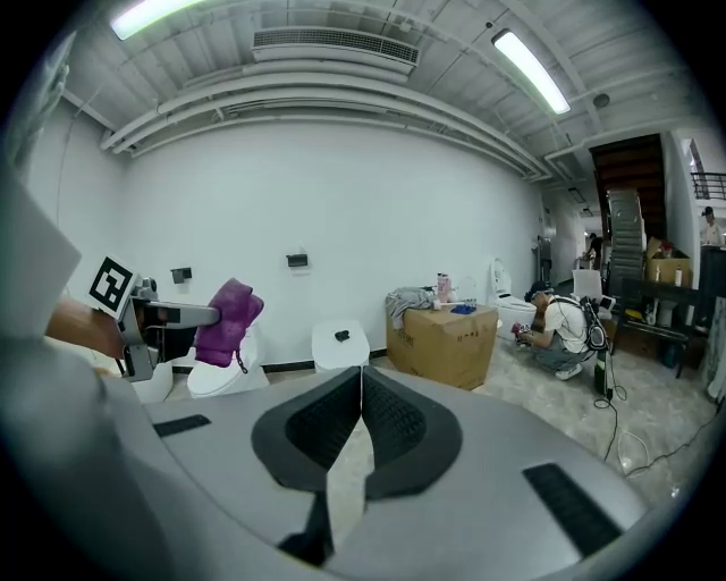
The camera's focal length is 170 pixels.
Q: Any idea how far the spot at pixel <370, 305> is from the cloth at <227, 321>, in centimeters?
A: 144.8 cm
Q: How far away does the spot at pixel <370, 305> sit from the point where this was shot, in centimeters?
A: 162.6 cm
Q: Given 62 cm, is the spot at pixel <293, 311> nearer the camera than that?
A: No
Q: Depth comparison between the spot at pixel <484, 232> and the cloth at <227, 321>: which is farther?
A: The spot at pixel <484, 232>
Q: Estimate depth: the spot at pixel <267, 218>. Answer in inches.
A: 51.4 in
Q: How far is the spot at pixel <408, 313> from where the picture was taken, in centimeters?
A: 121.8 cm
